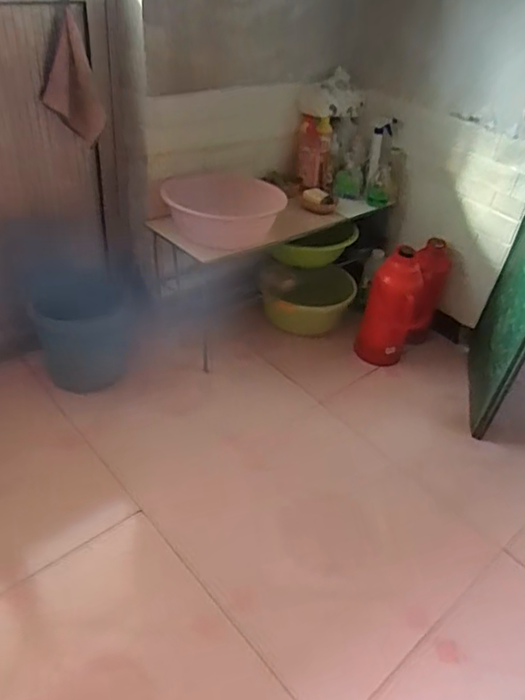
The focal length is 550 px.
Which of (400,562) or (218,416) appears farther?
(218,416)

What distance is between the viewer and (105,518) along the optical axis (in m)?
1.236

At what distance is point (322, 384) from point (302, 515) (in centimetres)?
48.9

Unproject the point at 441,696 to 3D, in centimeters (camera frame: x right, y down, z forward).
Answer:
(32.6, 63.2, 100.9)

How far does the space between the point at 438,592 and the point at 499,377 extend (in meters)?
0.565

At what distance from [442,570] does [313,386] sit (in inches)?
24.63

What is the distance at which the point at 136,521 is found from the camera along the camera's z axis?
1.241 meters

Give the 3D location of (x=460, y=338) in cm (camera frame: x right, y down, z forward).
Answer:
(66.1, -4.0, 185.1)

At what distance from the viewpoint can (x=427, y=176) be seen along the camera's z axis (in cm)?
173.1

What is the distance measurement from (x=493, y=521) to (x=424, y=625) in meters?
0.344

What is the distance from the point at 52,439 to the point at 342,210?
1.082 meters

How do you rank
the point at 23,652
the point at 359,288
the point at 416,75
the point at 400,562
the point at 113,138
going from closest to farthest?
the point at 23,652, the point at 400,562, the point at 113,138, the point at 416,75, the point at 359,288

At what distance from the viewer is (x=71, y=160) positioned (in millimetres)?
1444

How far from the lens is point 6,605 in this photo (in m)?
1.078

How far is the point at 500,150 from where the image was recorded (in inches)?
60.62

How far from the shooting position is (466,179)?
5.456 ft

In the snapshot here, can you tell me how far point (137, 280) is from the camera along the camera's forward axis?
65.12 inches

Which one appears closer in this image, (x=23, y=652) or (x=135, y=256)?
(x=23, y=652)

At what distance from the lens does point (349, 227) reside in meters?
1.814

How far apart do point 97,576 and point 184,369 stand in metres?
0.635

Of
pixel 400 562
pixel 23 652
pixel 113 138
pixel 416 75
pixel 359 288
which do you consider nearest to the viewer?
pixel 23 652

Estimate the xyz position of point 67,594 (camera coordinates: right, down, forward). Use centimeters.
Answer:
(-39.0, 49.0, 110.8)

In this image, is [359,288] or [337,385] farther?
[359,288]
